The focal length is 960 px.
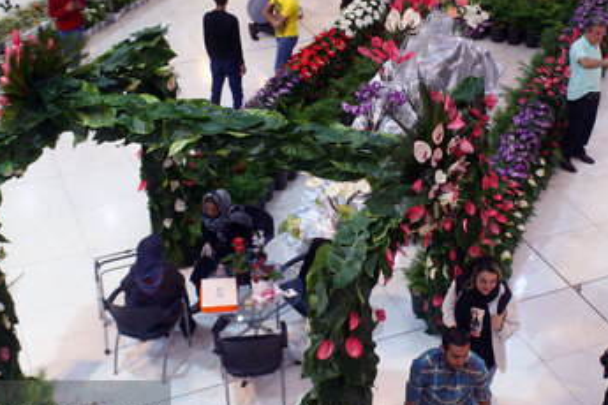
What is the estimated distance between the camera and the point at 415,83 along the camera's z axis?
851 centimetres

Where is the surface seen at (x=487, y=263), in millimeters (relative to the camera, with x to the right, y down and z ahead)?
(1050, 348, 5481)

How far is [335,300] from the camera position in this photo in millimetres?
4313

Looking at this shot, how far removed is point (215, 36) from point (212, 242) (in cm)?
278

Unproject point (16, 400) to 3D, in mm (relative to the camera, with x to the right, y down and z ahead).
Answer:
(-1802, 1245, 6062)

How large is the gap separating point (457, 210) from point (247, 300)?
61.5 inches

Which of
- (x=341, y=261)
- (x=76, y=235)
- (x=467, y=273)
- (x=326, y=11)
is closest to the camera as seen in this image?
(x=341, y=261)

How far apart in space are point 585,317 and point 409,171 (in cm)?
304

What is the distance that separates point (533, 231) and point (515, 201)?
477 millimetres

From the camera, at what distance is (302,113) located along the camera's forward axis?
8851mm

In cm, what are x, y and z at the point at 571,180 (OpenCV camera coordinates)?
(242, -20, 864)

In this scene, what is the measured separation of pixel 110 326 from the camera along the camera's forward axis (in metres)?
7.19

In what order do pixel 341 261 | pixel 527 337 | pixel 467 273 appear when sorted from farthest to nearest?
1. pixel 527 337
2. pixel 467 273
3. pixel 341 261

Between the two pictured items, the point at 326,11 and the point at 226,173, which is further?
the point at 326,11

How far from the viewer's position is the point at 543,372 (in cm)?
652

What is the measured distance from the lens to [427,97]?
452 cm

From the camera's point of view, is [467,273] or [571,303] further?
[571,303]

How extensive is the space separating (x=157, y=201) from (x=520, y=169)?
297 cm

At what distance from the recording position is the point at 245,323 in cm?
637

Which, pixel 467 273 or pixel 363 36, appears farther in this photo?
pixel 363 36

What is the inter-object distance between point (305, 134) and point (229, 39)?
4.41 m

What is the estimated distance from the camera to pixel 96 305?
742 cm

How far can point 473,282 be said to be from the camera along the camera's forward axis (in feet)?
18.2
